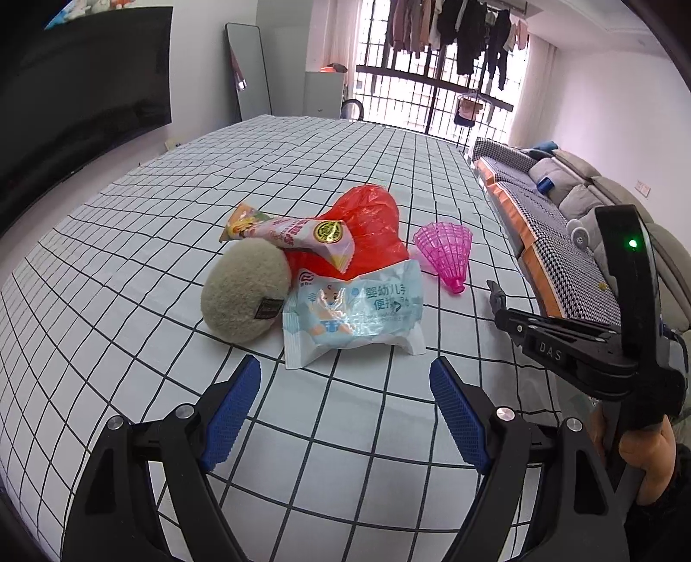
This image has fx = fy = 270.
### Please tell me the depth of the red plastic bag at [371, 228] as seen from the camera. Answer in millimeters. Just the number.
201

### Who's farther from the camera here, the snack wrapper at [289, 235] or the spot at [375, 93]?
spot at [375, 93]

### Let me know the depth of the spot at [384, 399]. Answer in millimeters. Just the number.
170

### Which of these is closer to the viewer: the spot at [505, 95] or the spot at [436, 241]?
spot at [436, 241]

### From where this photo was taken, how far away is the spot at [291, 239] in millimeters? Just the number.
170

### Guess how far the spot at [413, 300] is from the lens. Answer in millimeters. Just the number.
198

### What's the z-distance of the spot at [398, 346] from the camera in millimeters? Just the number.
202

### What's the straight distance from the snack wrapper at [289, 235] over to the red plastic bag at [371, 228] in millimeters? Just the number.
65

